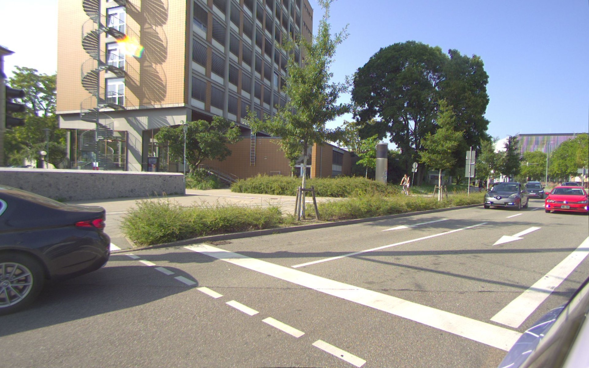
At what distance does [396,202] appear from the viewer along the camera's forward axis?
13.6 m

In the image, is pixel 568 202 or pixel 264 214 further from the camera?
pixel 568 202

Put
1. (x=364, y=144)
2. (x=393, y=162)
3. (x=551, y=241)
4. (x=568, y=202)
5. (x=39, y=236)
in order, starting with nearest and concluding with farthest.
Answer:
(x=39, y=236) < (x=551, y=241) < (x=568, y=202) < (x=364, y=144) < (x=393, y=162)

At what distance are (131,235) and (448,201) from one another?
16383 mm

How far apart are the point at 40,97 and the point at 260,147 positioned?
4366cm

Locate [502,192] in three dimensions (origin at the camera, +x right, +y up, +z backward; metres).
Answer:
(12.44, -0.66, -17.82)

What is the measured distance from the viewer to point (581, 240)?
7.91 m

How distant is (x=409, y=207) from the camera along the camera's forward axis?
14382 millimetres

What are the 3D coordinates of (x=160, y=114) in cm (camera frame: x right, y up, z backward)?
(-1304, 632, -3045)

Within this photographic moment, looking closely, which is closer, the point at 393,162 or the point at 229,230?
the point at 229,230

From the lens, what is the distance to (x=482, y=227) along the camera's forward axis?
10.0 meters

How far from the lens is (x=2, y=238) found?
333 centimetres

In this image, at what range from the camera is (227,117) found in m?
36.2

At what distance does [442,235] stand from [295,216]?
14.0 feet

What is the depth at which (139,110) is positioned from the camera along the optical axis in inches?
1231

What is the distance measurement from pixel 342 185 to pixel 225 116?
1946cm

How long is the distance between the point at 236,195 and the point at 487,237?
579 inches

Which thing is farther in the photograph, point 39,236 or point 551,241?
point 551,241

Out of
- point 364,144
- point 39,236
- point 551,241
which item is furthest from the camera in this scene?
point 364,144

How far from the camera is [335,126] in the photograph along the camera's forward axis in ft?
35.9

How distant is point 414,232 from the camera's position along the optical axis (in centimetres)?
894

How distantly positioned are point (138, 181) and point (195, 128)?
41.0ft

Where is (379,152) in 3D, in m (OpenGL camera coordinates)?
(7.41, 2.23, -25.34)
